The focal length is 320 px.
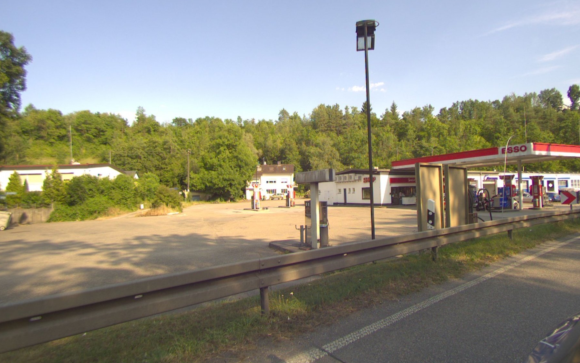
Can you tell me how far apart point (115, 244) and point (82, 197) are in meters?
32.6

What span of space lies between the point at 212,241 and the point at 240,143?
188 feet

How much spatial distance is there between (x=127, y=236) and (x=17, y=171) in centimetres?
4801

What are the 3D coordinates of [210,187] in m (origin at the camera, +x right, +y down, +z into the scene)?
(-16.75, 1.18, 68.09)

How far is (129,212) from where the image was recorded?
42715 mm

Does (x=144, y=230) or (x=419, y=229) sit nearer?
(x=419, y=229)

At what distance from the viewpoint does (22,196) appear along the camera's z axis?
3972 centimetres

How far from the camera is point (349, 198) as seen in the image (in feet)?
141

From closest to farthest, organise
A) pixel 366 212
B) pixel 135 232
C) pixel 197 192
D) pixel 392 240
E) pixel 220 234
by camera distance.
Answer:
1. pixel 392 240
2. pixel 220 234
3. pixel 135 232
4. pixel 366 212
5. pixel 197 192

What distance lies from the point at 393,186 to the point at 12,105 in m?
36.3

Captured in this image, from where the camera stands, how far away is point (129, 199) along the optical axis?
44.4m

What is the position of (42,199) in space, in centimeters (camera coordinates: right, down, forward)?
(-2992, 214, 3906)

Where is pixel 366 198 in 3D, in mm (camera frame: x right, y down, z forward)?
(9585, 2056, 40020)

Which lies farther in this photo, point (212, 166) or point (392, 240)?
point (212, 166)

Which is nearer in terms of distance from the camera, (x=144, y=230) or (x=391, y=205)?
(x=144, y=230)

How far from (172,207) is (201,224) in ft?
65.0

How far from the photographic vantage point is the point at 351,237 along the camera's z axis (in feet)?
43.4

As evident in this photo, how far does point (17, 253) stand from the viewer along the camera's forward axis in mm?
11247

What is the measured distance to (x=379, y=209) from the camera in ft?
105

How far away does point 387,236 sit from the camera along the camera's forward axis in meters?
13.2

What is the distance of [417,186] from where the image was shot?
295 inches

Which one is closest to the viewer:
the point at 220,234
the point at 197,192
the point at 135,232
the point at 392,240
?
the point at 392,240

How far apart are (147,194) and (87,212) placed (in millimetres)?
18973
